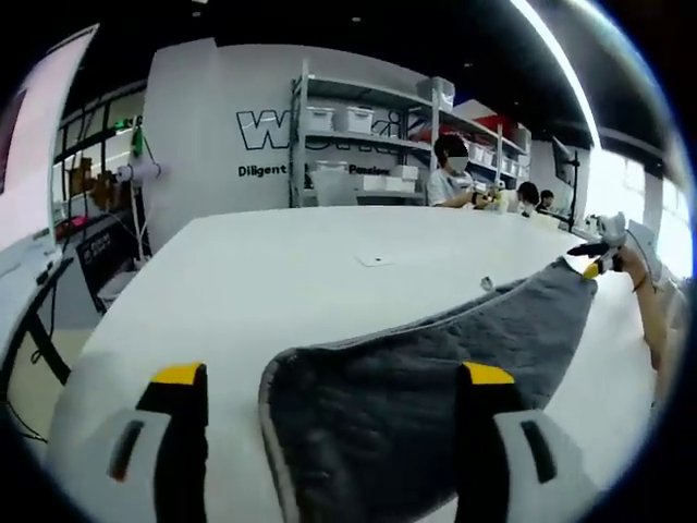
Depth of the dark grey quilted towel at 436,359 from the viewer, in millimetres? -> about 170 millimetres
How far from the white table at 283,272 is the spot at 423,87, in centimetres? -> about 352.1 centimetres
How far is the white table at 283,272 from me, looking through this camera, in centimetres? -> about 36.8 centimetres
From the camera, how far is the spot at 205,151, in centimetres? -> about 193.3 centimetres
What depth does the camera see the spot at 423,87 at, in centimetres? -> about 245.8 centimetres
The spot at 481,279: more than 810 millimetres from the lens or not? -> no
